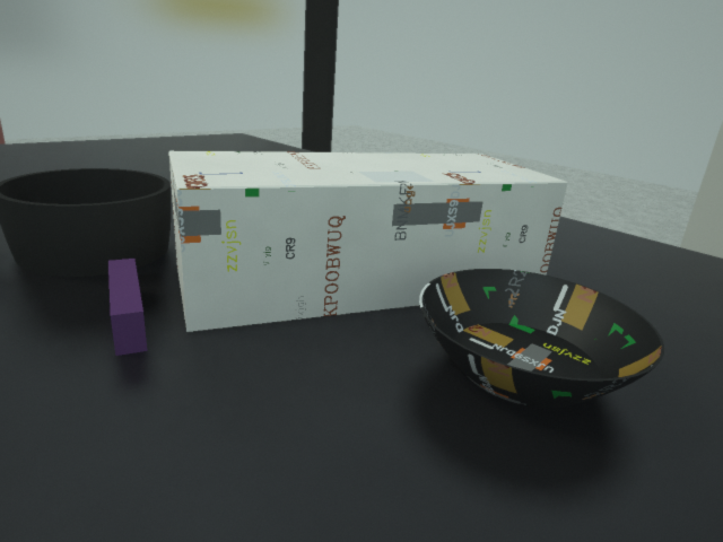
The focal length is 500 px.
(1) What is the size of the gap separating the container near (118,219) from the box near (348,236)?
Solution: 1.2 centimetres.
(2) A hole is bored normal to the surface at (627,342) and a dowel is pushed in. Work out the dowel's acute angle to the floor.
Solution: 36 degrees.
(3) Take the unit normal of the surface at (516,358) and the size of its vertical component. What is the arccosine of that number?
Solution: 0 degrees.
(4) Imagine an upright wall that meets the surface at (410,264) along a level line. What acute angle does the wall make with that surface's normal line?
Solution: 90 degrees.
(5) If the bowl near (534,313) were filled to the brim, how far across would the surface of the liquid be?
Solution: 10.5 centimetres.
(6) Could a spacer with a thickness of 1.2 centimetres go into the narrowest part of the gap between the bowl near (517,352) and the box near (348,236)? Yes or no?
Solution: Yes.
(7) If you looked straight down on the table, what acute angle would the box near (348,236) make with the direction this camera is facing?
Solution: 67 degrees.
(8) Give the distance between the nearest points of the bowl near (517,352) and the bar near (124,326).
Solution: 12.6 centimetres.
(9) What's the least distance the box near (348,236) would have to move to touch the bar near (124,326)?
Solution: 1.9 centimetres.
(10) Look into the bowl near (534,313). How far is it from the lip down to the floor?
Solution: 2.5 centimetres.
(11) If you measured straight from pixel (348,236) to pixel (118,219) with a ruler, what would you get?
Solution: 14.2 centimetres.
